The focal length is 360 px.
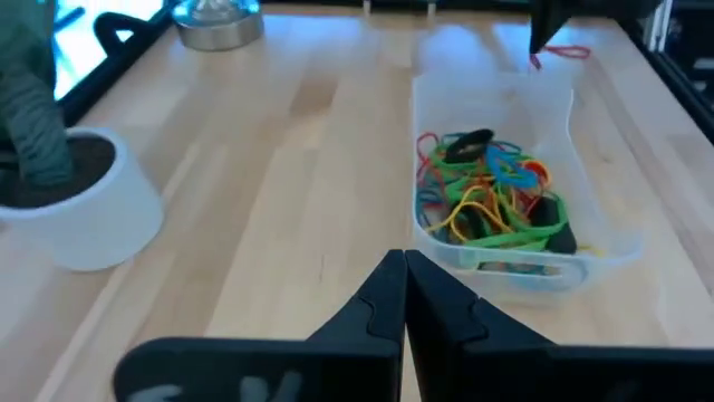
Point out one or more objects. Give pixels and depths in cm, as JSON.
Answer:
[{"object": "round white plant pot", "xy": [84, 207], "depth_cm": 24.8}]

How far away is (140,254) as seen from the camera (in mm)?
300

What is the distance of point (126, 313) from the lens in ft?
0.88

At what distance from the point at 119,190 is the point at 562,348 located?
0.31 metres

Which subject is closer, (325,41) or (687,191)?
(687,191)

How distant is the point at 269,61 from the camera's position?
0.50 meters

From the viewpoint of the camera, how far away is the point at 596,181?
0.35 metres

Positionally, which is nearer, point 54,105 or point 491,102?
point 54,105

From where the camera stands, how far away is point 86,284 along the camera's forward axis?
0.28 meters

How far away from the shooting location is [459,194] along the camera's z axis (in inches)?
11.41

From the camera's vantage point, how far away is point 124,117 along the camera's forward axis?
42.0 cm

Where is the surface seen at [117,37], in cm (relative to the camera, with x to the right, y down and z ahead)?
(-35.3, -24.3, 51.9)

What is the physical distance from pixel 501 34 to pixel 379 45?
19.1 centimetres

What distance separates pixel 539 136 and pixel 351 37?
31.2 cm

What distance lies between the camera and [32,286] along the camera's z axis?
0.28 metres

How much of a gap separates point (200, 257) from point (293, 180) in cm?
11.1

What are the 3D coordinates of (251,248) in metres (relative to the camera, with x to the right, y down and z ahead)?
(-0.092, 0.037, 0.304)

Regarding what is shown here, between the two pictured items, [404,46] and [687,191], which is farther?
[404,46]
